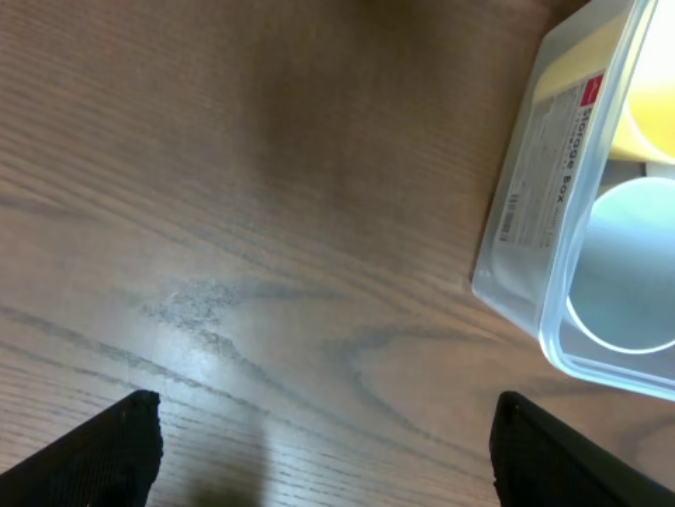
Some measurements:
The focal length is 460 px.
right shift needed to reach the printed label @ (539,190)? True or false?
True

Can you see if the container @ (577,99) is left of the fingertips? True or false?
False

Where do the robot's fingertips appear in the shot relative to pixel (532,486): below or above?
Above

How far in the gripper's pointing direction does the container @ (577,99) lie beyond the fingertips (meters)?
0.138

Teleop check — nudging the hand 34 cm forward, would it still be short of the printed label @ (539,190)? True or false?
False

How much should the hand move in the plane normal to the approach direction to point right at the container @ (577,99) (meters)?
right: 0.113, up: 0.046

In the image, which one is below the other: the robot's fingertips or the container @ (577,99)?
The robot's fingertips

